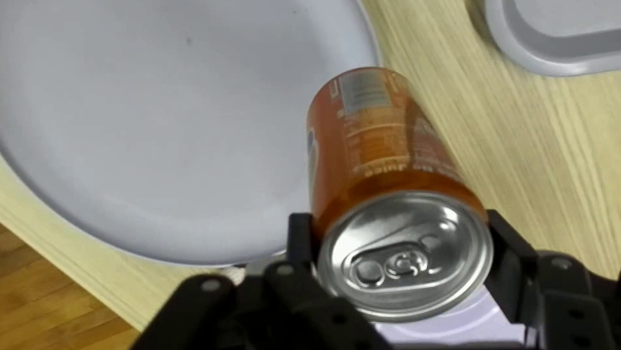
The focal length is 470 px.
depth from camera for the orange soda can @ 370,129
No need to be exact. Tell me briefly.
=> It's roughly 17 centimeters from the lens.
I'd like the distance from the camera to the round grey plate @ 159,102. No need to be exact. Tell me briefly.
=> About 32 centimeters from the camera.
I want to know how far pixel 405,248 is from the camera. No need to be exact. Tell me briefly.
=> I'd say 15 centimeters.
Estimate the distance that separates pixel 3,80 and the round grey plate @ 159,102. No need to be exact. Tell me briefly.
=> It comes to 10 centimeters.
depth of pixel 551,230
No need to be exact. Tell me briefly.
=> About 37 centimeters.
